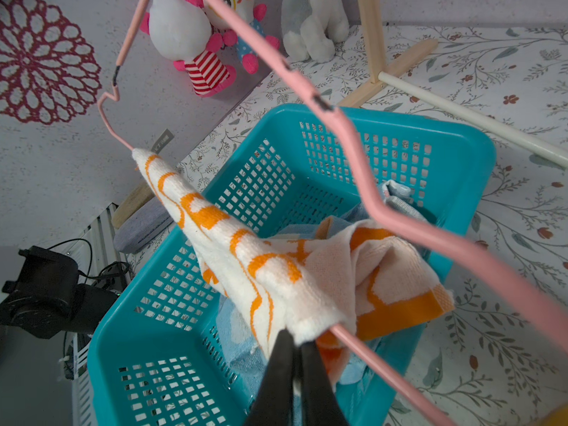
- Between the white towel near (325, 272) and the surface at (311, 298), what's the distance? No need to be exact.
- 69 mm
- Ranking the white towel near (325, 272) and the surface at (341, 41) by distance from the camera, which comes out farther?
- The surface at (341, 41)
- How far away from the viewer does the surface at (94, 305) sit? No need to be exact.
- 371 mm
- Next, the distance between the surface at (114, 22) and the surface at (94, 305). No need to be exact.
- 502 mm
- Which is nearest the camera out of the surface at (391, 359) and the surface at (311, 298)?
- The surface at (311, 298)
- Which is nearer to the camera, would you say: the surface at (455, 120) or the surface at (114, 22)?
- The surface at (455, 120)
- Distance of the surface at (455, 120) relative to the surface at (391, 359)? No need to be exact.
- 320 mm
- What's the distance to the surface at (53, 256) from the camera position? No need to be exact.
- 335 mm
